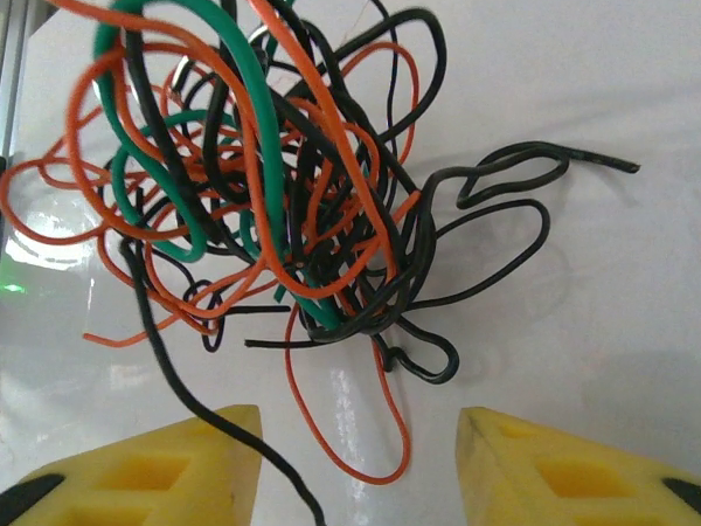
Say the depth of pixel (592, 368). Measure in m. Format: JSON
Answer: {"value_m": 0.115}
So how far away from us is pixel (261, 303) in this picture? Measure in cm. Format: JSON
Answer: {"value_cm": 17.5}
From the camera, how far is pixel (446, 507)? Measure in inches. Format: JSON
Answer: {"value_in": 4.9}
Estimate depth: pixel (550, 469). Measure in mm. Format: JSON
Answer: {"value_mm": 72}
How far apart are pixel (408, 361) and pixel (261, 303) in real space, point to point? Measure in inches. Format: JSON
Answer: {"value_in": 2.6}
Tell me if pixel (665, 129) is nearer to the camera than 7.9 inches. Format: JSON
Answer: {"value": true}
